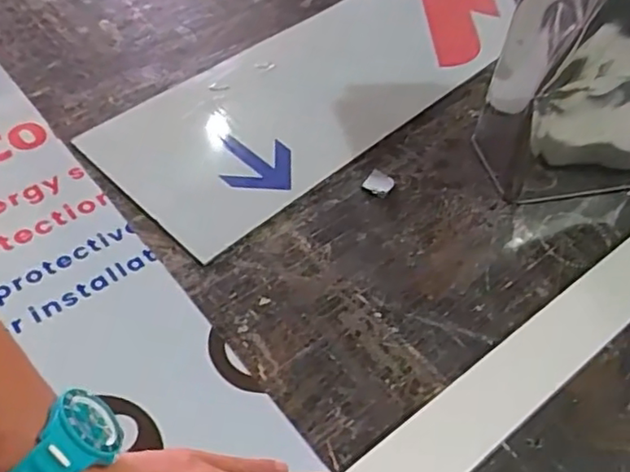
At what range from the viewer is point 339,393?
0.48 metres

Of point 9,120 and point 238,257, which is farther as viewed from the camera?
point 9,120

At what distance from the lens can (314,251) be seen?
1.861 feet

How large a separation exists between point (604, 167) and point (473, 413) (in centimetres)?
36.3

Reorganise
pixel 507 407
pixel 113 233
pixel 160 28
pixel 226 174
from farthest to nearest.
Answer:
pixel 160 28
pixel 226 174
pixel 113 233
pixel 507 407

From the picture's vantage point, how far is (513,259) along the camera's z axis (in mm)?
575

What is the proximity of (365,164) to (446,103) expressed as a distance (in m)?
0.14

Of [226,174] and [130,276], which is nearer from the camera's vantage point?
[130,276]

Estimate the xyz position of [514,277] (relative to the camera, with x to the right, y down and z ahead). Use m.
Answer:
(0.178, 0.037, 0.562)

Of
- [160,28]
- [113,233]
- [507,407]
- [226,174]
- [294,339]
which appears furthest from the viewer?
[160,28]

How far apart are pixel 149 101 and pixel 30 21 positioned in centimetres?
23.0

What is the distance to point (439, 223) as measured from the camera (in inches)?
23.55

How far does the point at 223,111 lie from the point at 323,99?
0.11 metres

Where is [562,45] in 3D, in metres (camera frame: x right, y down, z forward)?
(0.199, -0.154, 0.507)

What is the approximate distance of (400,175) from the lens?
0.64 m

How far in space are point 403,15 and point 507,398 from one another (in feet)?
1.71

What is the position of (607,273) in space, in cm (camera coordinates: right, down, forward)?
(24.9, 3.2, 53.4)

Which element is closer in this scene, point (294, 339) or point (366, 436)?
point (366, 436)

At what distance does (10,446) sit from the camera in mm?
289

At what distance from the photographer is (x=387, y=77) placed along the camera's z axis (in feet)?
2.37

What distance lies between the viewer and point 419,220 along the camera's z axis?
23.64 inches

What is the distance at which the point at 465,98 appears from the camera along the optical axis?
2.368ft

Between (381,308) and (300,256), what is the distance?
8.6cm
